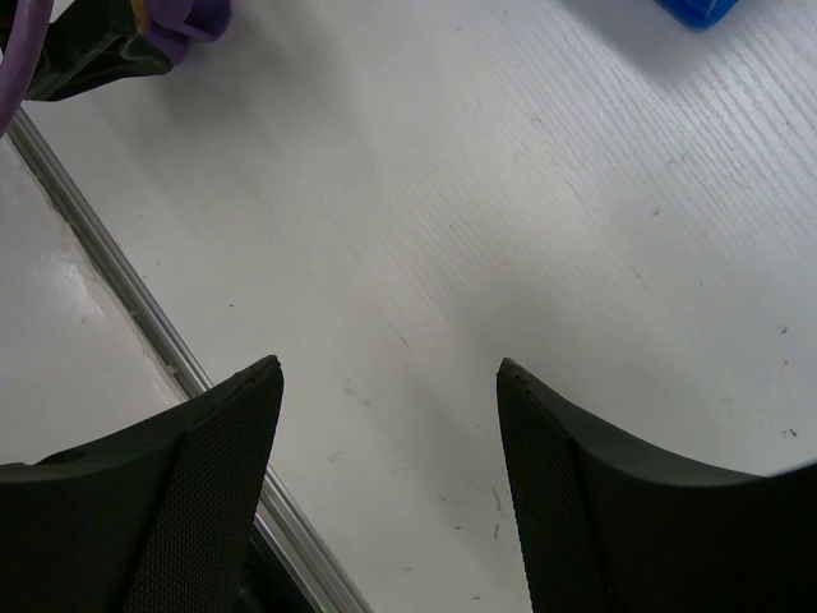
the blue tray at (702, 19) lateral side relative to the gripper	right
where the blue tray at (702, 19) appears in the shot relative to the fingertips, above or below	above
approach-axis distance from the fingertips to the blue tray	159 mm
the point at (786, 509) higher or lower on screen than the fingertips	lower
